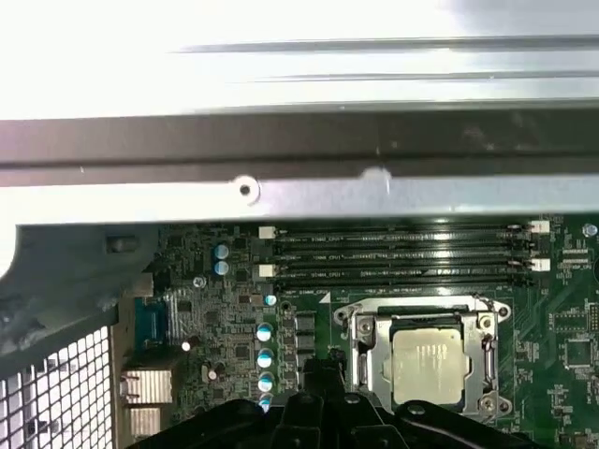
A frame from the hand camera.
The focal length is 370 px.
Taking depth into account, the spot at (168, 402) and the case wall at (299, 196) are 16.9 centimeters apart.
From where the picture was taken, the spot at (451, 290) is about 21.5 centimeters away.
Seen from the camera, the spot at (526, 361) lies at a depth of 21.8 centimeters.
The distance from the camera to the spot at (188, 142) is 6.5 centimeters.
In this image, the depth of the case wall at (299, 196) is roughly 6.6 centimeters.
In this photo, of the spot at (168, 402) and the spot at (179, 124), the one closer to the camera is the spot at (179, 124).
